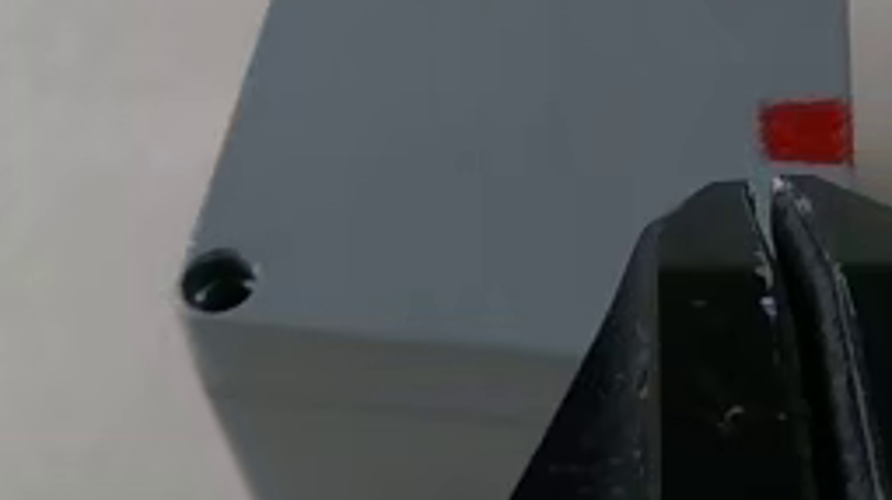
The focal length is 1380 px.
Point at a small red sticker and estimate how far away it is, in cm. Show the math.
Pixel: (809, 134)
Endpoints: (760, 131), (851, 131)
Size in pixels = 851 − 760 = 91 px
True size ≈ 1.1 cm
Distance = focal length × true size ÷ size in pixels = 1380 × 1.1 ÷ 91 = 16.7 cm
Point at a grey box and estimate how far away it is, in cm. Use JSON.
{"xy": [519, 50], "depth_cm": 16.4}
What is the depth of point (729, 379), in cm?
6.9
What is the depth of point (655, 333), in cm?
7.2
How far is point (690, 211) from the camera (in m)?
0.09
